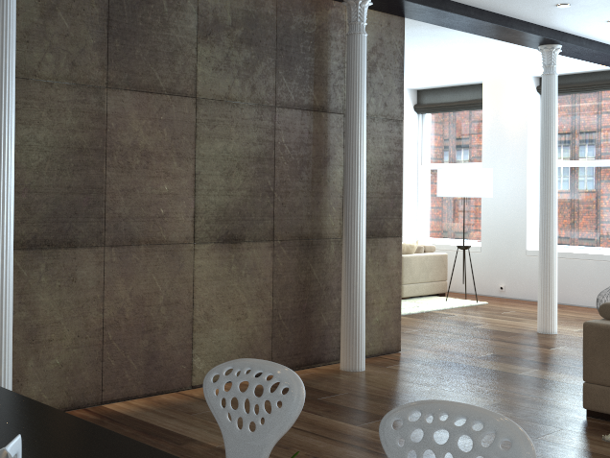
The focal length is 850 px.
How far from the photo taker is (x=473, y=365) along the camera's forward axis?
23.0ft

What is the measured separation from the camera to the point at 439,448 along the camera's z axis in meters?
2.08

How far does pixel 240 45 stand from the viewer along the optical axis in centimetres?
606

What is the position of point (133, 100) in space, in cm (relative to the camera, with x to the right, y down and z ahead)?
(-111, -83, 543)

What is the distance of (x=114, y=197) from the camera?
211 inches

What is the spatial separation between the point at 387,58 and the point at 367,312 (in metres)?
2.15

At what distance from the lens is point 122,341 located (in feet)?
17.9

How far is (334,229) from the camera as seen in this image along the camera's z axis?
22.5 feet

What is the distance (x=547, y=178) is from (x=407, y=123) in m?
4.50

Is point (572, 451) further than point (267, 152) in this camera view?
No

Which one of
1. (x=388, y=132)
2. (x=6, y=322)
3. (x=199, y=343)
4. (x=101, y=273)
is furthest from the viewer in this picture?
(x=388, y=132)

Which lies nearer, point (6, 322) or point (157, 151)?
point (6, 322)

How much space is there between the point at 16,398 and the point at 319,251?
4389mm

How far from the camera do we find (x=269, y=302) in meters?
6.37

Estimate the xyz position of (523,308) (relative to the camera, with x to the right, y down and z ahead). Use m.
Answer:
(2.67, 0.97, 10.72)

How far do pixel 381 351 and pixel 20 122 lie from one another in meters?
3.75

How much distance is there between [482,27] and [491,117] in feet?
13.9

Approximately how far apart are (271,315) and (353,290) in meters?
0.68

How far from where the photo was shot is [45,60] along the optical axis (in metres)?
4.97

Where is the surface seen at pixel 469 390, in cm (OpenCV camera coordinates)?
(114, 112, 610)

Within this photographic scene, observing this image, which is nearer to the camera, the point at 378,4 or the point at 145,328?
the point at 145,328

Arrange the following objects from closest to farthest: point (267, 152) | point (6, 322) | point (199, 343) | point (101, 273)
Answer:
point (6, 322) < point (101, 273) < point (199, 343) < point (267, 152)

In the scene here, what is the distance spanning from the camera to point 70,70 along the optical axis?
200 inches
